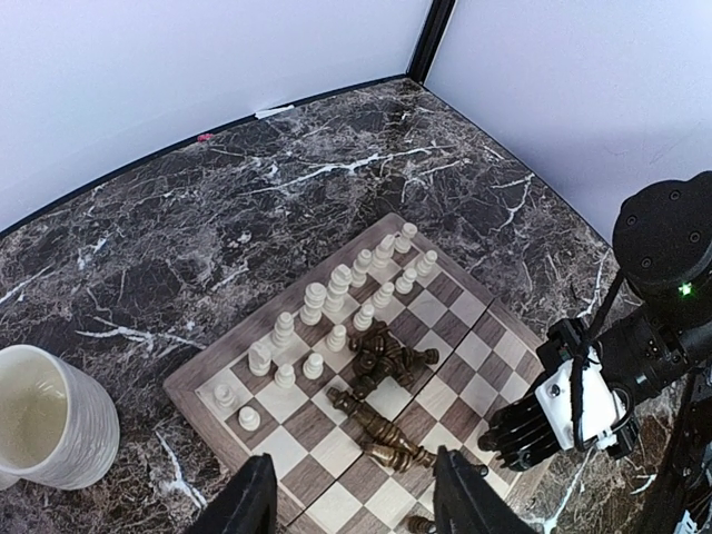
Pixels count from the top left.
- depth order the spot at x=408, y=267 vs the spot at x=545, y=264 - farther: The spot at x=545, y=264.
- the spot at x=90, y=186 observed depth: 15.7 inches.
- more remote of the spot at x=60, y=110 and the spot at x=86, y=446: The spot at x=60, y=110.
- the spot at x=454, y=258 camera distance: 16.7 inches.
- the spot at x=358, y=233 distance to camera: 16.4 inches.
